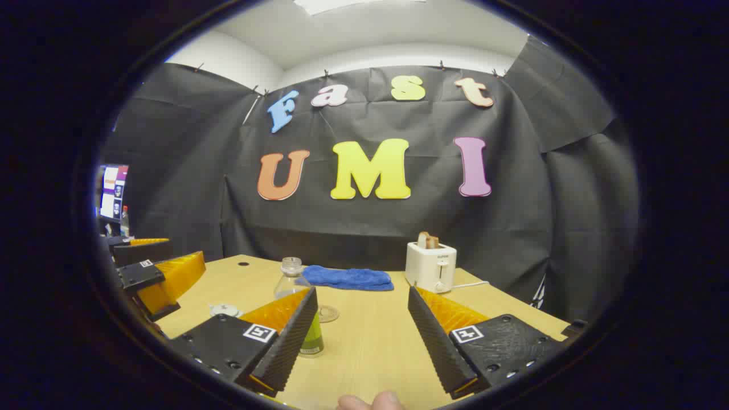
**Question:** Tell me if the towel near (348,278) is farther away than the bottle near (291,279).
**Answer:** yes

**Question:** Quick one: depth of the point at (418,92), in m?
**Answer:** approx. 0.873 m

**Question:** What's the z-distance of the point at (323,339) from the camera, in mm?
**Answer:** approx. 279 mm

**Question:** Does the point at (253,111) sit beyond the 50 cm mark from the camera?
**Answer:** yes

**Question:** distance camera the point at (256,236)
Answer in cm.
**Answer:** approx. 91.2 cm

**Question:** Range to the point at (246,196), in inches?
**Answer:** approx. 37.9 in

